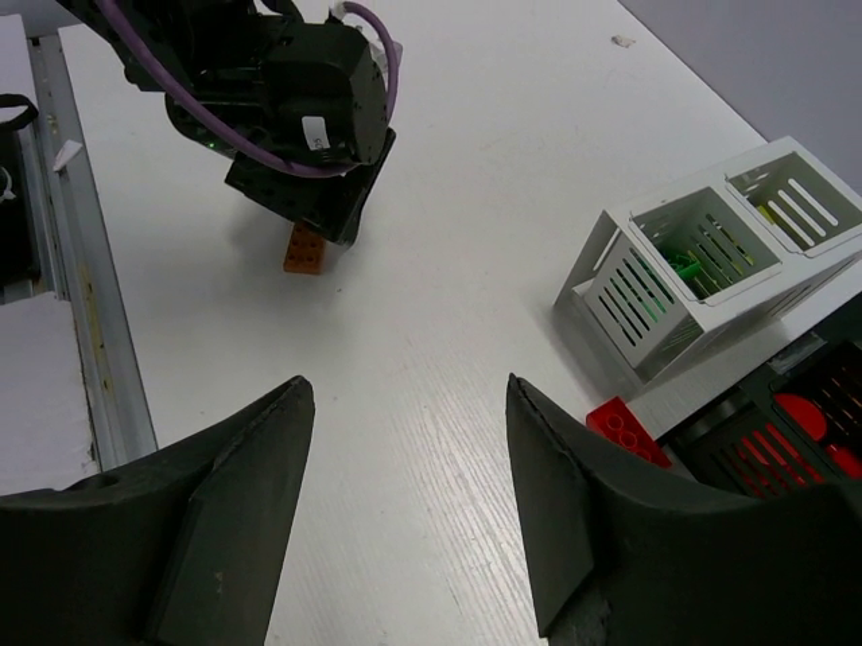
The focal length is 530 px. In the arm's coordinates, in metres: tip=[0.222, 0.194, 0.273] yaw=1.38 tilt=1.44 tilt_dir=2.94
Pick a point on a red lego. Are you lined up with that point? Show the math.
Red lego: pixel (624, 428)
Going straight down, the gripper lands at: (391, 546)
Error right in the picture ≈ 0.174 m
Error up in the picture ≈ 0.082 m
Picture right, in the arm's axes = (cos(yaw), sin(yaw)) = (cos(1.38), sin(1.38)) = (0.190, 0.982)
Picture up, in the arm's axes = (-sin(yaw), cos(yaw)) = (-0.982, 0.190)
Move = error right × picture right + error up × picture up = 0.174 × (0.190, 0.982) + 0.082 × (-0.982, 0.190) = (-0.047, 0.186) m
New position = tip + move = (0.222, 0.194) + (-0.047, 0.186) = (0.175, 0.380) m
Length of the move = √((-0.047)² + 0.186²) = 0.192 m
Lined up (within 0.02 m)? 0.192 ≥ 0.02, so no
